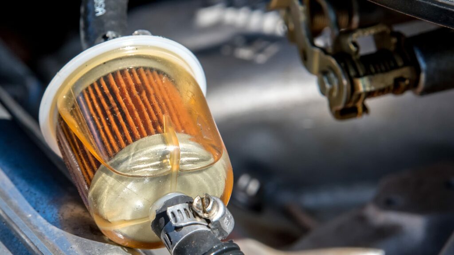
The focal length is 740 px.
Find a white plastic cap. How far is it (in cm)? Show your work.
Pixel: (92, 54)
Edges: (40, 105), (179, 43)
Apparent size = √((179 - 40)² + (105 - 43)²) = 152 px
Physical size ≈ 4.8 cm
Distance = focal length · physical size / apparent size = 740 · 4.8 / 152 = 23.4 cm
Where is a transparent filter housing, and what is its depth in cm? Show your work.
Pixel: (136, 137)
Edges: (111, 43), (159, 246)
Apparent size = √((159 - 111)² + (246 - 43)²) = 209 px
Physical size ≈ 6.4 cm
Distance = focal length · physical size / apparent size = 740 · 6.4 / 209 = 22.7 cm
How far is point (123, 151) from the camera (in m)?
0.219
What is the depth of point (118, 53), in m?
0.230
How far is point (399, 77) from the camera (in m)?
0.266
